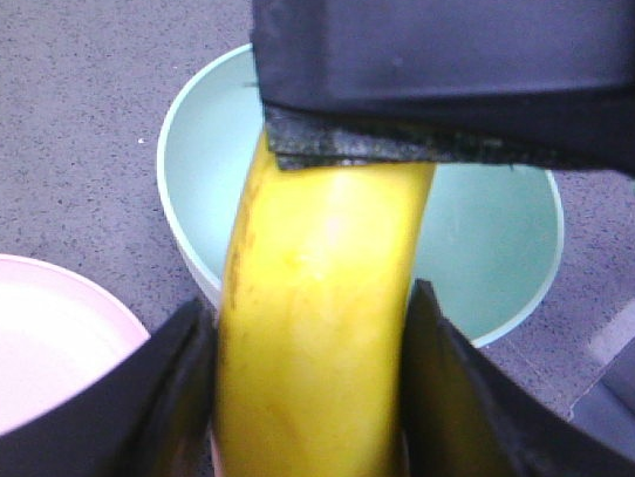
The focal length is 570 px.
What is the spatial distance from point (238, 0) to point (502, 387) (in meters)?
0.470

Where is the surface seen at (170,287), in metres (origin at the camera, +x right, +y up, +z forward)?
(-0.083, -0.028, 0.326)

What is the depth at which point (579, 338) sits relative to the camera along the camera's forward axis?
1.187 feet

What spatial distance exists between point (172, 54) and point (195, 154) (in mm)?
176

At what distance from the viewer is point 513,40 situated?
0.292 ft

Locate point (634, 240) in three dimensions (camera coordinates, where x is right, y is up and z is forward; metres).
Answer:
(0.229, -0.002, 0.418)

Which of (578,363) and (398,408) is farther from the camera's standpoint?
(578,363)

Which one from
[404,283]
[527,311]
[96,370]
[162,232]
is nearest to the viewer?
[404,283]

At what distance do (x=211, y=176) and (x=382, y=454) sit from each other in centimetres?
23.0

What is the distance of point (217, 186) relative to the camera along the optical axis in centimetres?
32.2

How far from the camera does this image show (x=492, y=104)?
91 millimetres

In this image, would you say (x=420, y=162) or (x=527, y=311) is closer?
(x=420, y=162)

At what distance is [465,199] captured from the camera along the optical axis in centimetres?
33.5

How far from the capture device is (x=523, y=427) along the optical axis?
81mm

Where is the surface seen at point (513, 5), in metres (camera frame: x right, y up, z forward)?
(0.031, 0.036, 0.089)

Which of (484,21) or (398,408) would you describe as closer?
(484,21)

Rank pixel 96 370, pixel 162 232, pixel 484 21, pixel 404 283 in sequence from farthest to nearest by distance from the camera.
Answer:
pixel 162 232
pixel 96 370
pixel 404 283
pixel 484 21

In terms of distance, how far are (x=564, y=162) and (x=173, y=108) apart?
211mm

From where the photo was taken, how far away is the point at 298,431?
0.347 feet

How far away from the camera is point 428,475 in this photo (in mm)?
104

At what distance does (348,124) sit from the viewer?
102mm

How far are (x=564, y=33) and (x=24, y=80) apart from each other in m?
0.394
